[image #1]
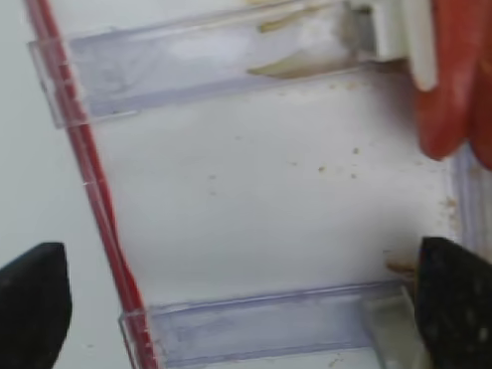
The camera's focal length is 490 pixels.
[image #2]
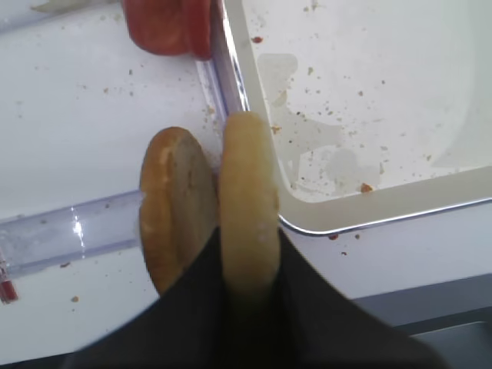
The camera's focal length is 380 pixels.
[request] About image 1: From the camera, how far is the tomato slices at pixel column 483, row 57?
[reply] 16.4 centimetres.
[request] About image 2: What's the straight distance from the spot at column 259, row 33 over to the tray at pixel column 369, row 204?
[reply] 11.3 centimetres.
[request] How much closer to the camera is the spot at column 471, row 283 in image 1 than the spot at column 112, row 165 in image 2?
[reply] 13.0 centimetres.
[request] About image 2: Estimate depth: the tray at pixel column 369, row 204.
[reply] 21.4 centimetres.
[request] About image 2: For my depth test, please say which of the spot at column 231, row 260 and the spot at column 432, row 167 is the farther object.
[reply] The spot at column 432, row 167.
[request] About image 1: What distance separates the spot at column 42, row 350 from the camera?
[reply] 10.8 centimetres.
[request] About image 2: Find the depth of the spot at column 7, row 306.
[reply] 25.4 centimetres.
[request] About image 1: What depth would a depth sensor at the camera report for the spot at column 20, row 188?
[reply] 23.4 centimetres.
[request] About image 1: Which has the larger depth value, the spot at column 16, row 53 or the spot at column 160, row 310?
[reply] The spot at column 160, row 310.
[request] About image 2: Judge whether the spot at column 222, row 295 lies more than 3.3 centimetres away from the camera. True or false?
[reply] True.
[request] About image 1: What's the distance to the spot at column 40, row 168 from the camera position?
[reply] 23.0 centimetres.
